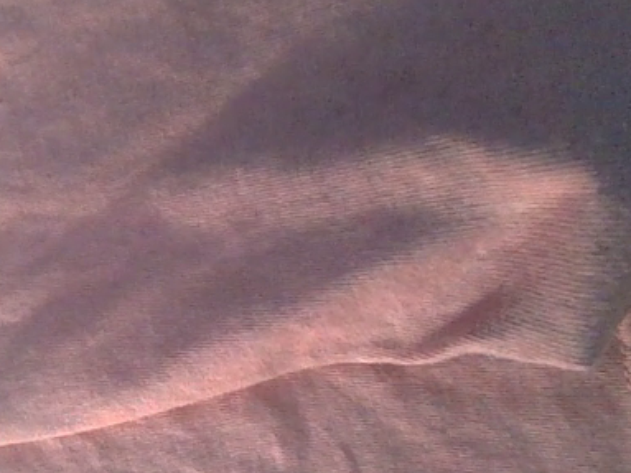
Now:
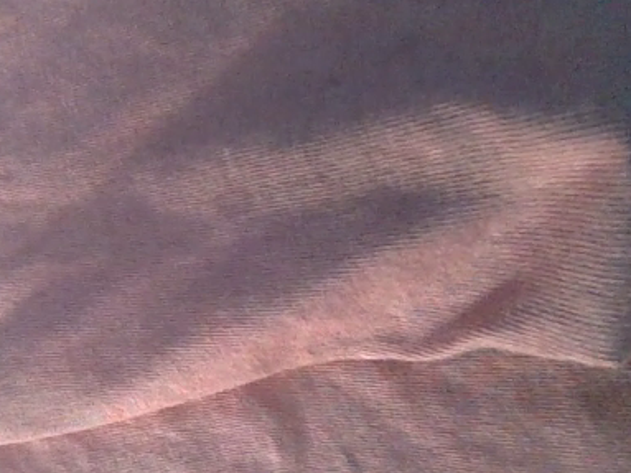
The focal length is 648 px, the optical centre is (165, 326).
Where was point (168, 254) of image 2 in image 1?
[181, 264]
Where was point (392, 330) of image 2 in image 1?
[388, 336]
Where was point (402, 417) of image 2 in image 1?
[397, 416]
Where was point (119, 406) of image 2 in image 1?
[131, 406]
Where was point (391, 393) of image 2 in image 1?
[386, 393]
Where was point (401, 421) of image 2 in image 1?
[395, 419]
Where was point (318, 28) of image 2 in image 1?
[324, 62]
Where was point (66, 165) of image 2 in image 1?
[85, 180]
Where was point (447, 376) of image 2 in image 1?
[437, 378]
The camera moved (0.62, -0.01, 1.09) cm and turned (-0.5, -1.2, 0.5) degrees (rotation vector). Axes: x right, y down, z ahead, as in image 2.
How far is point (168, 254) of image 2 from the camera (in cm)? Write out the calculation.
Match in image 1: (181, 264)
Lens distortion: small
Corrected for the turn = (181, 264) rotated by (0.5, 1.2, -0.5) degrees = (194, 258)
Parallax in x = 194 - 168 = 26 px
Pixels from centre = 194 - 165 = 29 px
Depth = (focal length · move right - pixels from centre · move ahead) / parallax = (648 · 0.62 - 29 · 1.09) / 26 = (401.76 - 31.61) / 26 = 370.15 / 26 = 14.2 cm
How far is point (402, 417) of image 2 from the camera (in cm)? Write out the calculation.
Match in image 1: (397, 416)
Lens distortion: small
Corrected for the turn = (397, 416) rotated by (0.5, 1.2, -0.5) degrees = (413, 409)
Parallax in x = 413 - 402 = 11 px
Pixels from centre = 413 - 165 = 248 px
Depth = (focal length · move right - pixels from centre · move ahead) / parallax = (648 · 0.62 - 248 · 1.09) / 11 = (401.76 - 270.32) / 11 = 131.44 / 11 = 11.9 cm
